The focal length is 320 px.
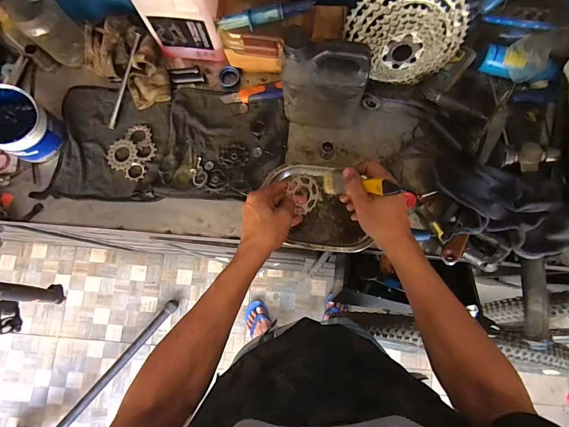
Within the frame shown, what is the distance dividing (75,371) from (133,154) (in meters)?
1.195

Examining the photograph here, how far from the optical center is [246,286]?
17.23 inches

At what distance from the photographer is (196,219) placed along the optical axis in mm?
601

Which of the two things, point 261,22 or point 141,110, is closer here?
point 261,22

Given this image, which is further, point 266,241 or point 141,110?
point 141,110

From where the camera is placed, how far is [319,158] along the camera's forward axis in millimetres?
615

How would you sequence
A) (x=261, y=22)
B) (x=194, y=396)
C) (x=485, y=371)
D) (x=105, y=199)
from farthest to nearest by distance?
(x=105, y=199) > (x=261, y=22) > (x=194, y=396) > (x=485, y=371)

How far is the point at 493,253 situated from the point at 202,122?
22.40 inches

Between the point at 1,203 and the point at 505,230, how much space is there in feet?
2.872

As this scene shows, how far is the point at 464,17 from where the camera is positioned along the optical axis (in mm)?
496

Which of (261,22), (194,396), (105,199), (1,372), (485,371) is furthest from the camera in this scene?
(1,372)

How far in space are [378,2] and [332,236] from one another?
36.3 cm

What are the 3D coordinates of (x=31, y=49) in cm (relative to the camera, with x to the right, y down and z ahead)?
(-45.7, -29.5, 63.3)

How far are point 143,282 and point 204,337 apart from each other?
3.773ft

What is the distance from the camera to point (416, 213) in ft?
1.871

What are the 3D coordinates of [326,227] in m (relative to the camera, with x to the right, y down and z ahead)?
(0.078, 0.027, 0.583)

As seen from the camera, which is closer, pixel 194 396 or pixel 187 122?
pixel 194 396

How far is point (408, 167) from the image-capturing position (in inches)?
23.99

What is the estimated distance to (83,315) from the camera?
139.1 centimetres

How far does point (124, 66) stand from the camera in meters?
0.635

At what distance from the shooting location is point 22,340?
1.361 meters

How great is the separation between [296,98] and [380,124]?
0.195 metres

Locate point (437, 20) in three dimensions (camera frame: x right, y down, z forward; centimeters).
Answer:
(23.0, -28.7, 49.1)
